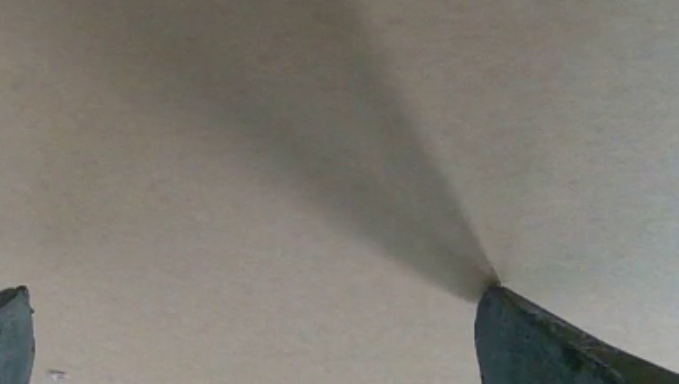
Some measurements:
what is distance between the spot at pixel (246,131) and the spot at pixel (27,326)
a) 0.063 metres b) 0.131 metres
a
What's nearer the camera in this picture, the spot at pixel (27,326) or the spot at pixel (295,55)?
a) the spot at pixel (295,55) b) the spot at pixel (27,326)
a
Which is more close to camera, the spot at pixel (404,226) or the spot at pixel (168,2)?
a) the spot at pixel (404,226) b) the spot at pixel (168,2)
b
